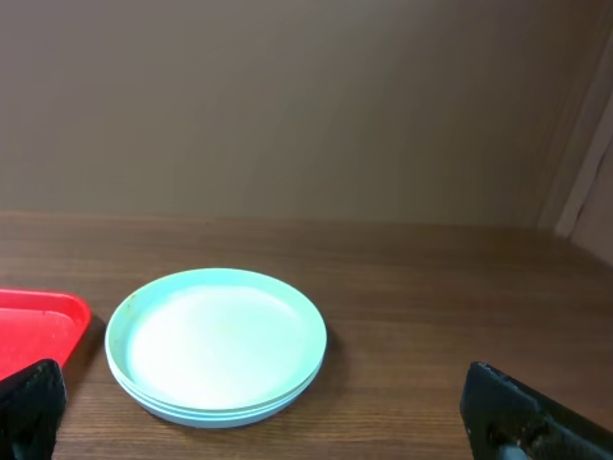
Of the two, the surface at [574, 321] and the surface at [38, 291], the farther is the surface at [574, 321].
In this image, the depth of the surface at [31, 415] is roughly 7.7 cm.
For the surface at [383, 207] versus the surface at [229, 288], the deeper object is the surface at [383, 207].
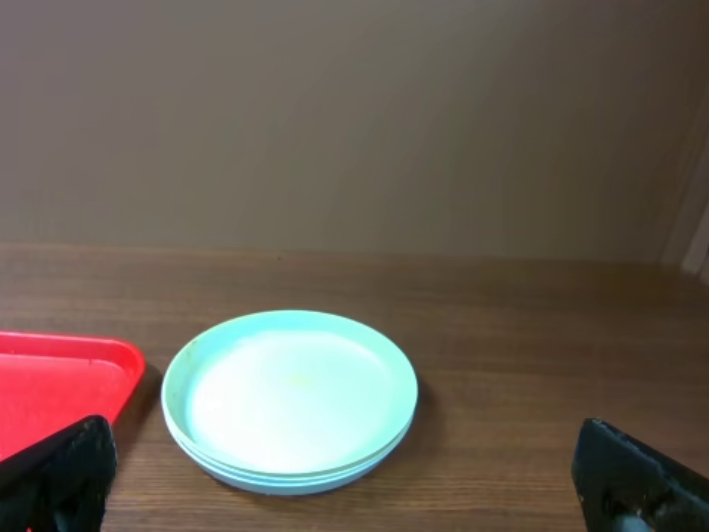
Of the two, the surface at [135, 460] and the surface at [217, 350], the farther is the surface at [217, 350].
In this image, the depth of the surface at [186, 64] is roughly 52.2 cm.
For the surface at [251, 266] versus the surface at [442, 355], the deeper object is the surface at [251, 266].
